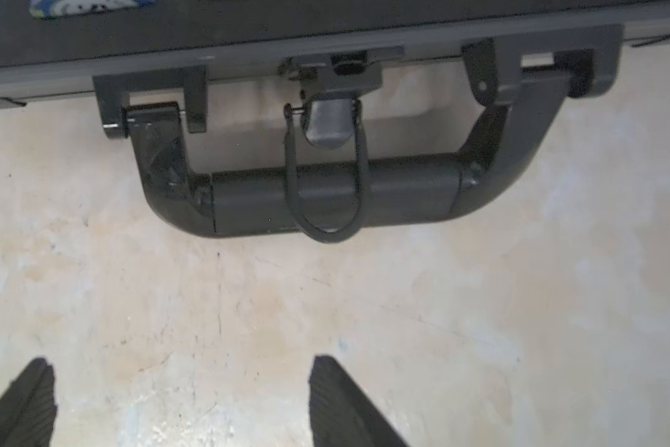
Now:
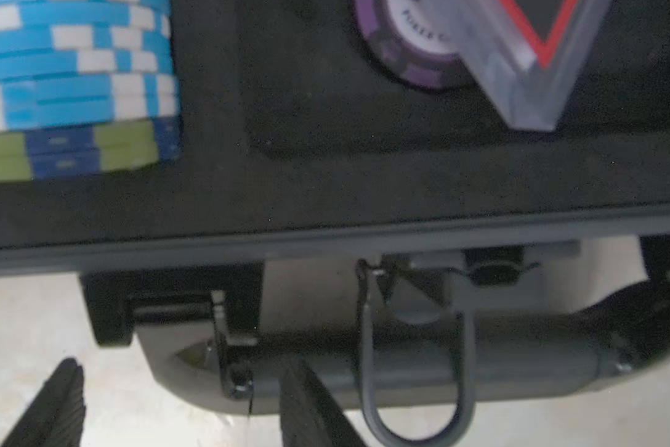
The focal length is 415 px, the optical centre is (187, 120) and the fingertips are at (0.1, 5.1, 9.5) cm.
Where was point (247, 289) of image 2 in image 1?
[199, 88]
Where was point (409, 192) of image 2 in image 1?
[295, 19]
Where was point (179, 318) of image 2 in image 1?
[156, 117]
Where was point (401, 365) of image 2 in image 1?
[318, 183]
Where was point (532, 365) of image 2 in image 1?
[413, 180]
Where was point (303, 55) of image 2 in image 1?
out of view
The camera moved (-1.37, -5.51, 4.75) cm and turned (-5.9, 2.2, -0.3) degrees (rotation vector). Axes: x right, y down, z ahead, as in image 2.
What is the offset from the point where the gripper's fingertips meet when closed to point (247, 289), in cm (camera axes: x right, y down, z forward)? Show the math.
In image 1: (199, 88)
Lens distortion: small
With the camera's turn undone = (199, 88) rotated by (5.9, -2.2, 0.3) degrees = (183, 45)
Shift in y = 45 - 289 = -244 px
Pixels from centre = 45 - 120 = -75 px
Depth = (focal length * move down - pixels from centre * move ahead) / shift = (415 * (-5.51) - (-75) * 4.75) / (-244) = (-2286.65 - (-356.25)) / (-244) = -1930.4 / (-244) = 7.9 cm
Right of the camera ~ 1.1 cm
Down from the camera ~ 3.0 cm
Offset = (right, down, depth) - fingertips = (1.1, 3.0, 7.9) - (0.1, 5.1, 9.5) = (1.0, -2.1, -1.6) cm
Would closing now pinch that exact spot? no
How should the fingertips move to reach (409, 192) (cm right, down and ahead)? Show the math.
In image 1: (295, 19)
Lens distortion: small
With the camera's turn undone = (295, 19) rotated by (5.9, -2.2, 0.3) degrees = (282, -26)
Shift in y = -26 - 192 = -218 px
Pixels from centre = -26 - 120 = -146 px
Depth = (focal length * move down - pixels from centre * move ahead) / shift = (415 * (-5.51) - (-146) * 4.75) / (-218) = (-2286.65 - (-693.5)) / (-218) = -1593.15 / (-218) = 7.3 cm
Right of the camera = (x - centre x) * depth / focal length = (409 - 187) * 7.3 / 415 = 3.9 cm
Down from the camera = (y - centre y) * depth / focal length = (192 - 120) * 7.3 / 415 = 1.3 cm
Offset = (right, down, depth) - fingertips = (3.9, 1.3, 7.3) - (0.1, 5.1, 9.5) = (3.8, -3.8, -2.2) cm
Would closing now pinch that exact spot? no
